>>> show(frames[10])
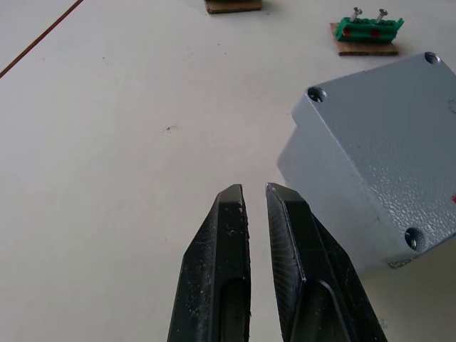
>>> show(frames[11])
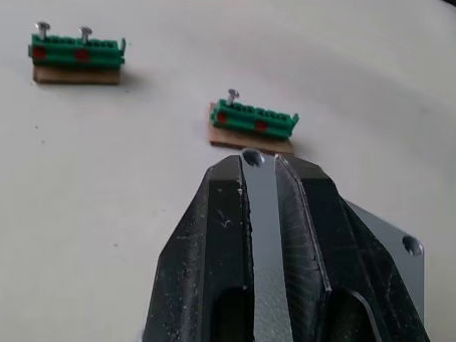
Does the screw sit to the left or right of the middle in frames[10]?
Right.

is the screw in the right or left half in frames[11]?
Left.

